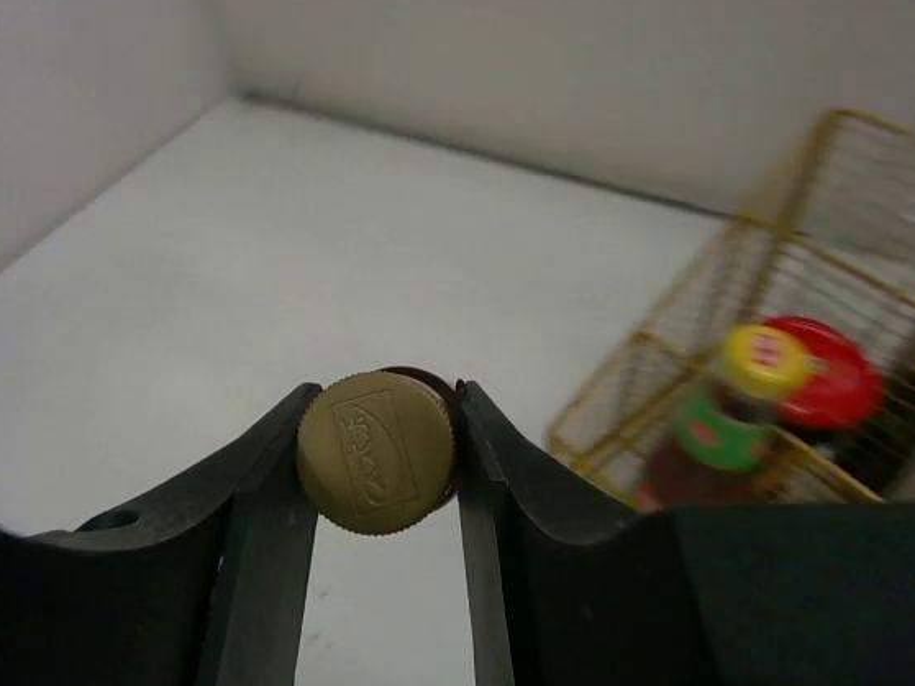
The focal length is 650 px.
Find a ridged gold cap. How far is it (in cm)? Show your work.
Location: (374, 448)
Edge pixels: (375, 371), (375, 535)
Apparent size = 535 - 371 = 164 px
Physical size ≈ 2.7 cm
Depth = focal length × physical size / apparent size = 650 × 2.7 / 164 = 10.7 cm
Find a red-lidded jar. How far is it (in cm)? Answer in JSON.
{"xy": [828, 375], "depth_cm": 32.7}
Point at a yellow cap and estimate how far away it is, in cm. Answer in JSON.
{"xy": [753, 361], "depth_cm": 27.1}
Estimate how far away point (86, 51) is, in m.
0.744
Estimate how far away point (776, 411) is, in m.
0.280
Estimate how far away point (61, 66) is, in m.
0.725
